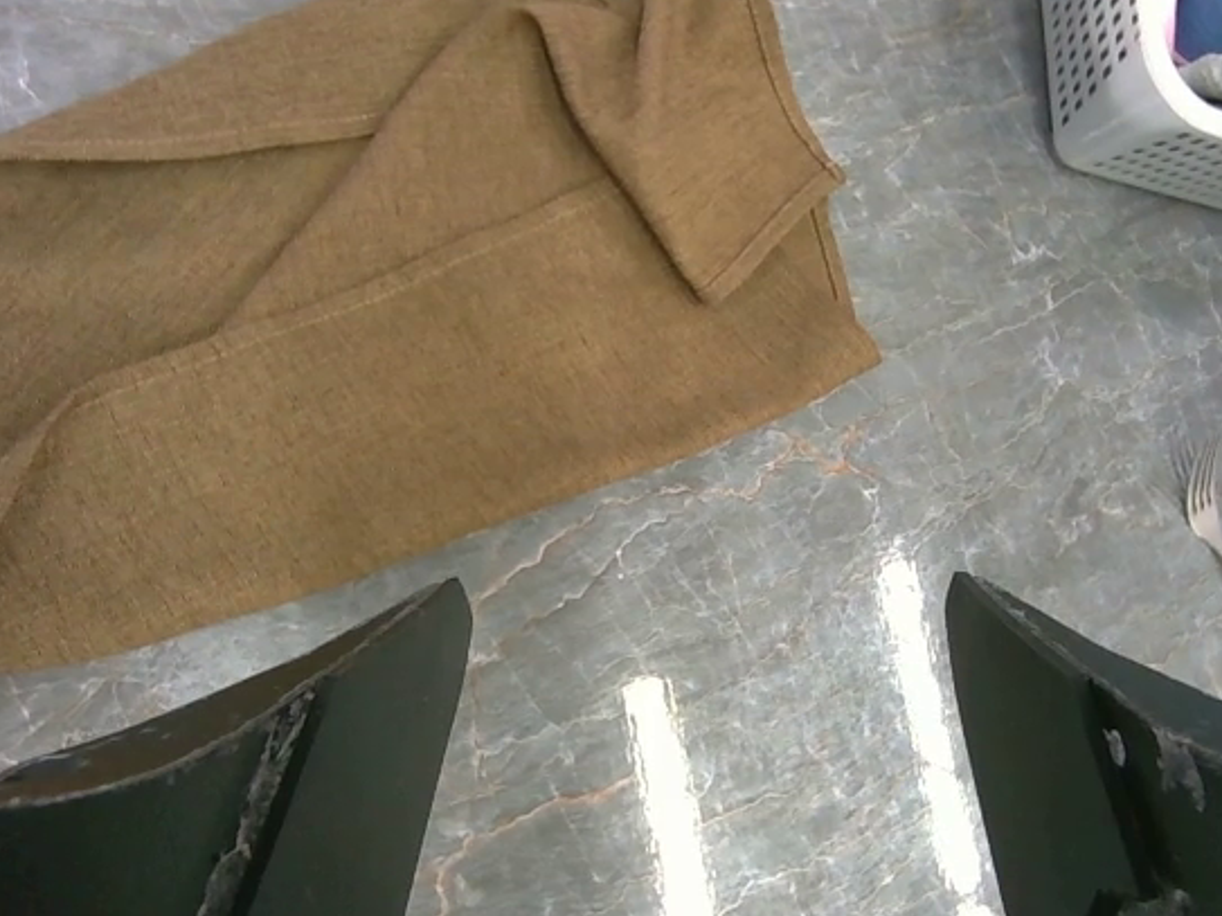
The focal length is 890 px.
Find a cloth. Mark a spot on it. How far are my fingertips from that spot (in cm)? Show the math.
Where the fingertips would meet: pixel (704, 598), depth ≈ 14.9 cm
Cloth: pixel (460, 246), depth ≈ 36.3 cm
Forward = object depth - fingertip depth = 36.3 - 14.9 = 21.4 cm
Right of the fingertips ≈ -10.3 cm
Down from the fingertips ≈ -11.8 cm
Straight-line distance = √(forward² + right² + down²) = √(21.4² + (-10.3)² + (-11.8)²) = 26.5 cm
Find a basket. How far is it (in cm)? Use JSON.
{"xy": [1130, 124], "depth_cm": 44.4}
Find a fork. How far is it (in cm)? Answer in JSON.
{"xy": [1193, 462], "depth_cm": 51.3}
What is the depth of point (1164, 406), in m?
0.512
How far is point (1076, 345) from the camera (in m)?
0.493
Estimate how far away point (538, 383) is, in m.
0.366
